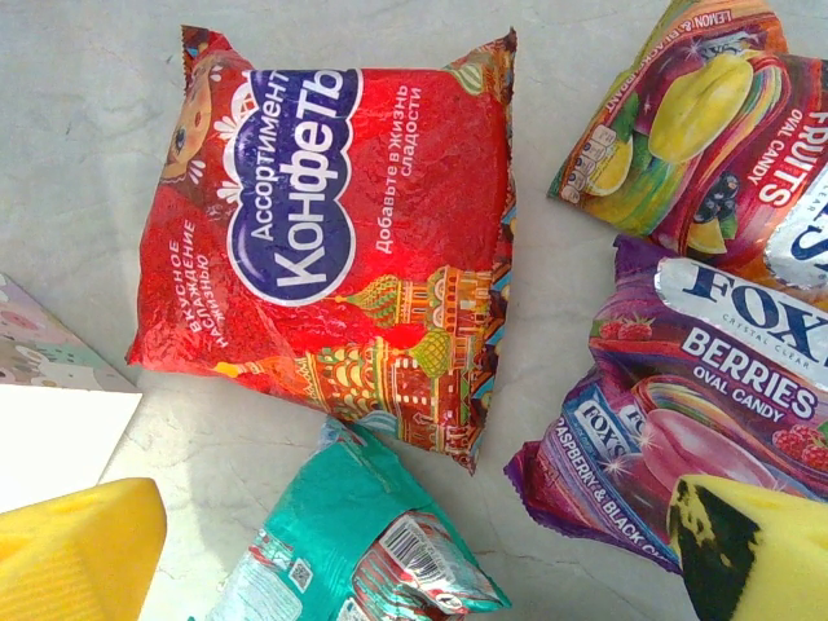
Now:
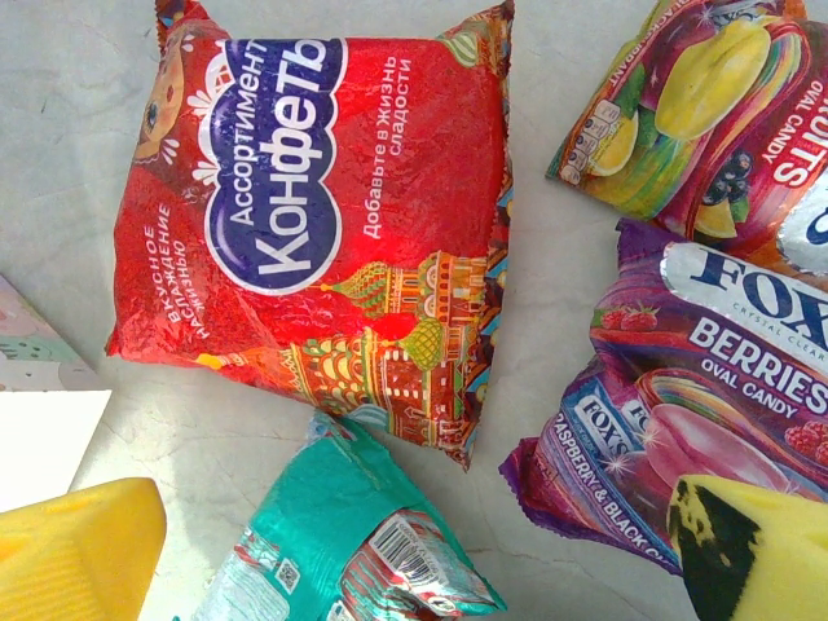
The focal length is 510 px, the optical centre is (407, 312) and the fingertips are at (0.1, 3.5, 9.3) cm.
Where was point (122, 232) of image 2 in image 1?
[147, 246]
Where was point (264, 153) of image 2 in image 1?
[284, 173]
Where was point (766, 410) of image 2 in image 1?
[755, 415]
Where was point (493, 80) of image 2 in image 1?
[497, 107]
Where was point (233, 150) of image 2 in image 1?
[255, 171]
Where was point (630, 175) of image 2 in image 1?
[626, 195]
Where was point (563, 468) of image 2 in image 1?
[564, 470]
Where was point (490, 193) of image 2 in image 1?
[495, 211]
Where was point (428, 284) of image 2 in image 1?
[437, 296]
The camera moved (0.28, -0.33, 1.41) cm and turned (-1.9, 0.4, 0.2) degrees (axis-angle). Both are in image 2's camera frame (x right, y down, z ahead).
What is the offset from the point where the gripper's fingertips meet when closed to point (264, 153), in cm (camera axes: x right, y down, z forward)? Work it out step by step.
Same point in image 1: (284, 173)
Lens distortion: small
Corrected for the turn = (284, 173) rotated by (1.9, -0.4, -0.2) degrees = (278, 155)
Shift in x = 278 - 264 = 14 px
Pixels from centre = 278 - 407 = -129 px
Depth = (focal length · move right - pixels from centre · move ahead) / shift = (510 · 0.28 - (-129) · 1.41) / 14 = (142.8 - (-181.89)) / 14 = 324.69 / 14 = 23.2 cm
Right of the camera = (x - centre x) · depth / focal length = (264 - 407) · 23.2 / 510 = -6.5 cm
Down from the camera = (y - centre y) · depth / focal length = (153 - 312) · 23.2 / 510 = -7.2 cm
Offset = (right, down, depth) - fingertips = (-6.5, -7.2, 23.2) - (0.1, 3.5, 9.3) = (-6.6, -10.7, 13.9) cm
Between the fingers? no
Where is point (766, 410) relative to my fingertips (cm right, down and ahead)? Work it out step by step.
Same point in image 1: (755, 415)
Lens distortion: small
Corrected for the turn = (755, 415) rotated by (1.9, -0.4, -0.2) degrees = (748, 396)
Shift in x = 748 - 766 = -18 px
Pixels from centre = 748 - 407 = 341 px
Depth = (focal length · move right - pixels from centre · move ahead) / shift = (510 · 0.28 - 341 · 1.41) / (-18) = (142.8 - 480.81) / (-18) = -338.01 / (-18) = 18.8 cm
Right of the camera ≈ 13.4 cm
Down from the camera ≈ 3.7 cm
Offset = (right, down, depth) - fingertips = (13.4, 3.7, 18.8) - (0.1, 3.5, 9.3) = (13.3, 0.2, 9.5) cm
Between the fingers? no
